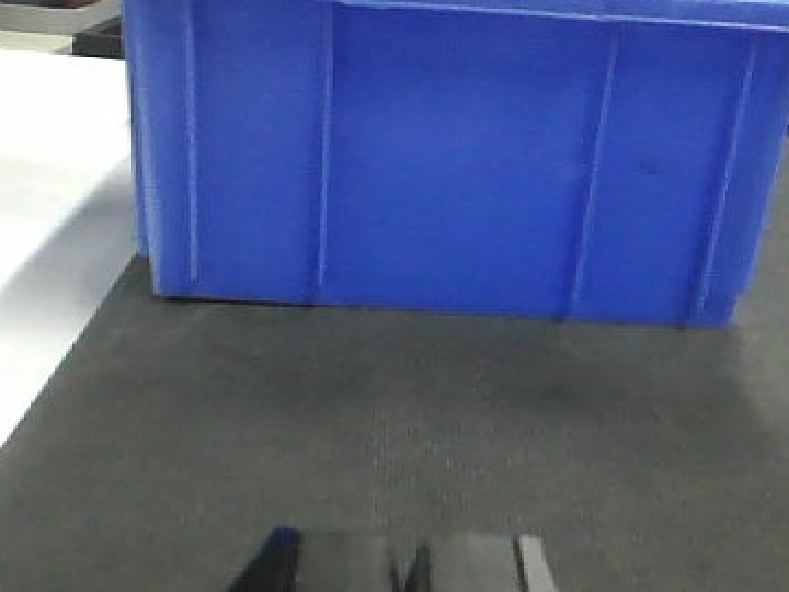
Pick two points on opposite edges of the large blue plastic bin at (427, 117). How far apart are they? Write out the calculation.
True size: about 32.8 cm
Opposite edges: (131, 101), (783, 137)
Apparent size = sqrt((783 - 131)^2 + (137 - 101)^2) = 653 px
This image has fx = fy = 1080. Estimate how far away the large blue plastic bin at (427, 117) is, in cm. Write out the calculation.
Distance = focal length * true size / apparent size = 1080 * 32.8 / 653 = 54.2 cm
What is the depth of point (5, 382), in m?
0.511
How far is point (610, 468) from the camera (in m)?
0.447
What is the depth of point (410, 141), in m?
0.547
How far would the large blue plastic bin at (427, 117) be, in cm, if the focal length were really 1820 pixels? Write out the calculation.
Distance = focal length * true size / apparent size = 1820 * 32.8 / 653 = 91.4 cm
